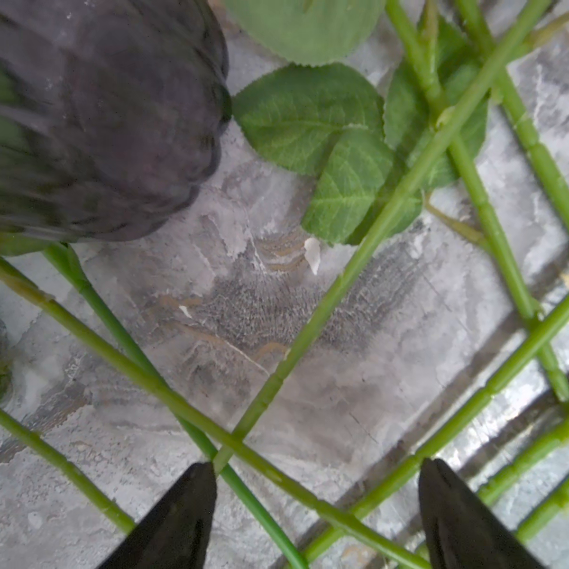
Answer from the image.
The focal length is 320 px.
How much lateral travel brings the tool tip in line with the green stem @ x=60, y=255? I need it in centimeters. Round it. Left: 10 cm
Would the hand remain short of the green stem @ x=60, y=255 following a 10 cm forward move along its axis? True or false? False
